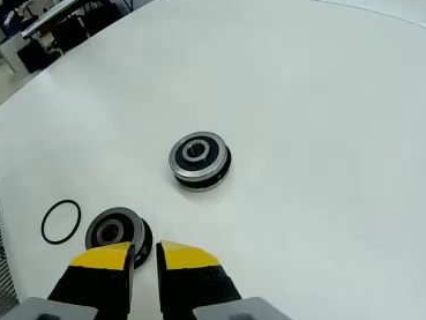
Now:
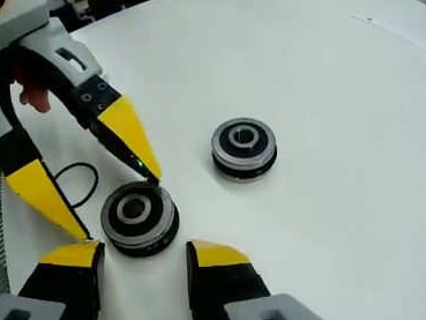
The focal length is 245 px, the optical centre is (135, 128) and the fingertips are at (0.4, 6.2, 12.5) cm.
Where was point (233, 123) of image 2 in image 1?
[186, 139]
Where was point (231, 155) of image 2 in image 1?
[187, 170]
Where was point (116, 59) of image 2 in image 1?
[81, 95]
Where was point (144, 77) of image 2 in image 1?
[106, 106]
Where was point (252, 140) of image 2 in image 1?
[203, 152]
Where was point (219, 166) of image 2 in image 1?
[180, 181]
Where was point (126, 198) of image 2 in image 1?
[103, 224]
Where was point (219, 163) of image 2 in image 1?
[179, 178]
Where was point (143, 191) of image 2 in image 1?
[116, 216]
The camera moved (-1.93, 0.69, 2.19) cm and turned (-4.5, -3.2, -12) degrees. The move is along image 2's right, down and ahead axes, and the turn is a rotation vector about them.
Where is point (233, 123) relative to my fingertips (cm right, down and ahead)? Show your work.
Same point in image 1: (186, 139)
Lens distortion: too large to triangulate
Estimated depth ≈ 15.1 cm
Right of the camera ≈ 6.4 cm
Down from the camera ≈ -0.4 cm
Offset = (right, down, depth) - fingertips = (6.4, -0.4, 15.1) - (0.4, 6.2, 12.5) = (6.0, -6.6, 2.6) cm
If I closed now, would that point be between the fingertips? no
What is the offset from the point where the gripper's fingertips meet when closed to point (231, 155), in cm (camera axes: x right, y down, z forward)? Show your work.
Same point in image 1: (187, 170)
Lens distortion: too large to triangulate
Estimated depth ≈ 13.4 cm
Right of the camera ≈ 5.6 cm
Down from the camera ≈ 1.6 cm
Offset = (right, down, depth) - fingertips = (5.6, 1.6, 13.4) - (0.4, 6.2, 12.5) = (5.2, -4.6, 0.9) cm
If I closed now, would that point be between the fingertips? no
